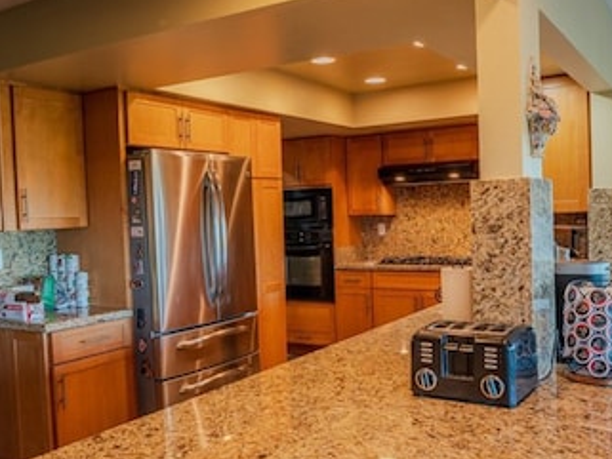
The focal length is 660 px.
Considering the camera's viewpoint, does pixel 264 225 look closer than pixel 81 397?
No

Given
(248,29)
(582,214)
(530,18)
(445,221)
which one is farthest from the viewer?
(445,221)

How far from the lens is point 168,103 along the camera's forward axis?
12.4 ft

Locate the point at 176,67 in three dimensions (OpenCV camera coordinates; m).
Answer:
(-0.60, -0.74, 3.02)

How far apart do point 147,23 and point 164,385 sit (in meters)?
1.86

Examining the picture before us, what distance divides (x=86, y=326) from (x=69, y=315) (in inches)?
5.3

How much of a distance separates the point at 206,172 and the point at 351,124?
209 centimetres

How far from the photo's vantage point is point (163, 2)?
7.98 feet

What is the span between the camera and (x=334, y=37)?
2.60m

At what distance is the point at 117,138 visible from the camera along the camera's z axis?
11.4ft

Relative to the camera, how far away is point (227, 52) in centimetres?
277

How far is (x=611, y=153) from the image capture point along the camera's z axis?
12.6 feet

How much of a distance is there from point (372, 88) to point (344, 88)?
0.24m

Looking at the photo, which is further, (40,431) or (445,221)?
(445,221)

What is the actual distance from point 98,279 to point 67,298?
198 mm

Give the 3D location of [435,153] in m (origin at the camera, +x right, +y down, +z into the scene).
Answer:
(1.09, -0.65, 5.69)

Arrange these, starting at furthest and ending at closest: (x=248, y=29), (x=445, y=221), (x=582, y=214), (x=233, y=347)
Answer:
(x=445, y=221) > (x=582, y=214) > (x=233, y=347) > (x=248, y=29)

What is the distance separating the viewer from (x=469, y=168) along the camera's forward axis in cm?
541

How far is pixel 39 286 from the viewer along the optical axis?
3507 mm

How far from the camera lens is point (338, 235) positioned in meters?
5.98

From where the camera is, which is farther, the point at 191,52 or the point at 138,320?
the point at 138,320

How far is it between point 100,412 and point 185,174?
4.35 feet

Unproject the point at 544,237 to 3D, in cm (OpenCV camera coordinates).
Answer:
(65, 2, 185)
